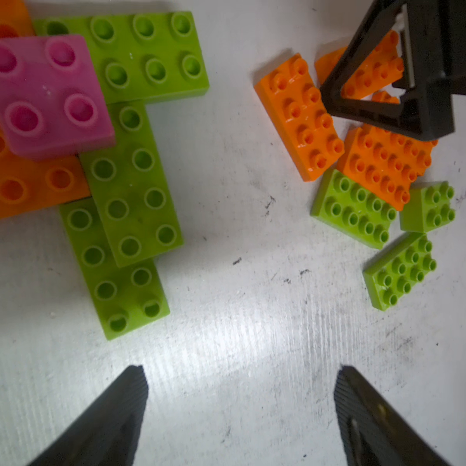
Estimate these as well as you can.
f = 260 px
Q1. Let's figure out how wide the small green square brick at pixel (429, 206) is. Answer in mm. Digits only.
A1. 34

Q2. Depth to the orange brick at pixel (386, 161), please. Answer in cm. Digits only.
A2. 18.7

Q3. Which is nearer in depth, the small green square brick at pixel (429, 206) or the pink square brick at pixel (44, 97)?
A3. pink square brick

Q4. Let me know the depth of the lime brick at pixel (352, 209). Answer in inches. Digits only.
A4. 7.0

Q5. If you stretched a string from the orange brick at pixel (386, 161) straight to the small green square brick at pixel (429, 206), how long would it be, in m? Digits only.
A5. 0.047

